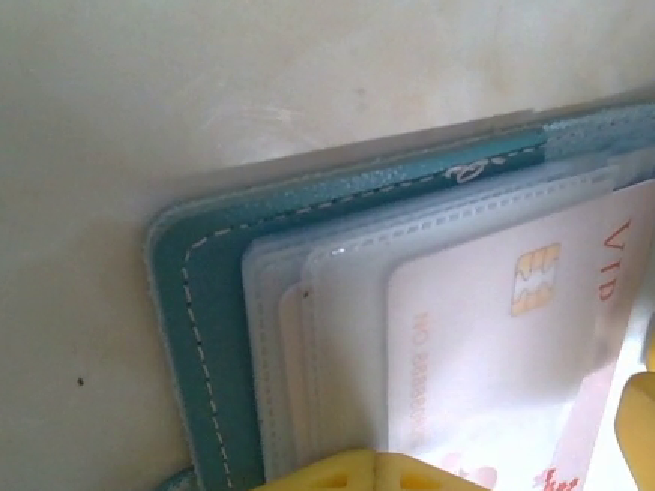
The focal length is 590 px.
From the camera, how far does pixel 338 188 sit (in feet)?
0.239

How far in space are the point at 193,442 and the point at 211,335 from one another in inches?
0.68

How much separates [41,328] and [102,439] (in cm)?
1.9

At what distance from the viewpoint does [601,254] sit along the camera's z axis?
98mm

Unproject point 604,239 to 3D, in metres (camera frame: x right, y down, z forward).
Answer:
(0.047, -0.001, 0.096)

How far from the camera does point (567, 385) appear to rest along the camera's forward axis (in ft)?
0.363

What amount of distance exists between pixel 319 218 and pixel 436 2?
1.16 inches

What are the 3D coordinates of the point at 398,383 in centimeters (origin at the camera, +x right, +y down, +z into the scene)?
(1.1, 2.1, 8.7)

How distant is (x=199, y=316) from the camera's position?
71 millimetres

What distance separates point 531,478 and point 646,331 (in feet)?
0.130

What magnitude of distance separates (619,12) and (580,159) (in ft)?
0.073

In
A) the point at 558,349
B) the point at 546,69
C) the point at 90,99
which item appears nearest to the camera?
the point at 90,99

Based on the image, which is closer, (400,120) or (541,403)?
(400,120)

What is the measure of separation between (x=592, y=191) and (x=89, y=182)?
7.2 cm

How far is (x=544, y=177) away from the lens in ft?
0.279

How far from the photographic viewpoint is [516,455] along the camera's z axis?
114 mm

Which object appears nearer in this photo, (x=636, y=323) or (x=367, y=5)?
(x=367, y=5)

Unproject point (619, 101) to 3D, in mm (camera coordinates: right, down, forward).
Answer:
(48, -24, 94)

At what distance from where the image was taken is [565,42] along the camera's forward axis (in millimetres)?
83

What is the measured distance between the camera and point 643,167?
0.096 metres

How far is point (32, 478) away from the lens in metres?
0.074

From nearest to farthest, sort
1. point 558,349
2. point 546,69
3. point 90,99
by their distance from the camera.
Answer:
point 90,99, point 546,69, point 558,349

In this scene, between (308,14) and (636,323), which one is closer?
(308,14)
